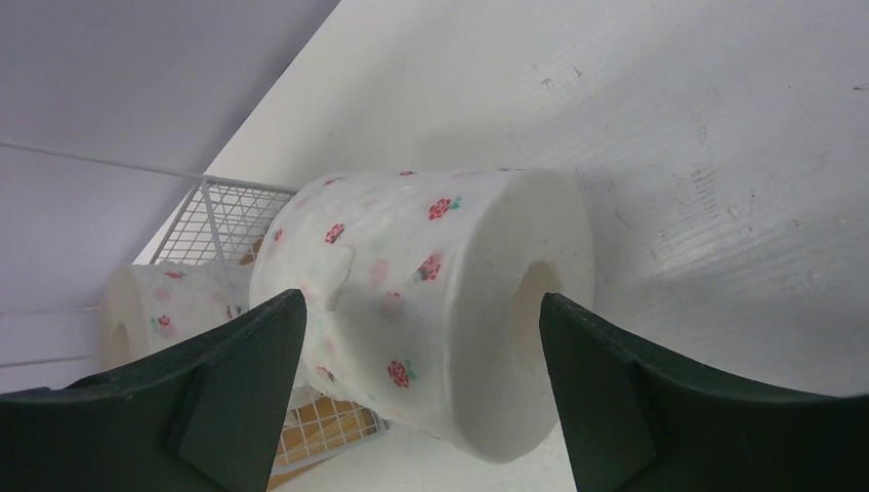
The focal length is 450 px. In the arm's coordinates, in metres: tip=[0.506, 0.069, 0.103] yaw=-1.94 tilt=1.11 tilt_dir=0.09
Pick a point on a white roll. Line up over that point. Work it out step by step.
White roll: at (423, 256)
Spot straight below the gripper: (422, 299)
Offset right in the image ≈ 0.015 m
Offset up in the image ≈ 0.013 m
Image right, in the arm's axes = (cos(yaw), sin(yaw)) = (cos(-1.94), sin(-1.94)) = (-0.361, -0.933)
Image up, in the arm's axes = (-sin(yaw), cos(yaw)) = (0.933, -0.361)
Move = offset right × image right + offset up × image up = 0.015 × (-0.361, -0.933) + 0.013 × (0.933, -0.361) = (0.007, -0.019) m
Goal = tip + move = (0.506, 0.069) + (0.007, -0.019) = (0.513, 0.050) m
Length of the move = √(0.007² + (-0.019)²) = 0.02025 m
Already lined up (within 0.02 m)? 0.02025 ≥ 0.02, so no
